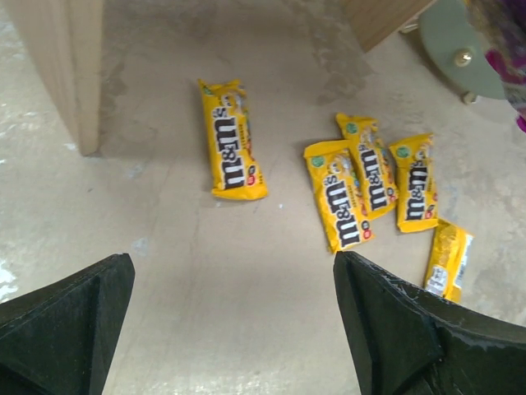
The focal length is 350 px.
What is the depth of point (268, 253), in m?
0.368
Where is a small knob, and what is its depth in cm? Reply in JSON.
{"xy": [462, 58], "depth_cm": 46.7}
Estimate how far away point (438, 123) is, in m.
0.514
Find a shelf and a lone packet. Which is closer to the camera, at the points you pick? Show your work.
Shelf: at (67, 66), depth ≈ 18.3 cm
Lone packet: at (232, 140), depth ≈ 34.4 cm
Depths: 18.3 < 34.4
Closer: shelf
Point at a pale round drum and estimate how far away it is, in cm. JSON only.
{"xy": [445, 36], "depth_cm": 46.7}
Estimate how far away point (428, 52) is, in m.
0.498
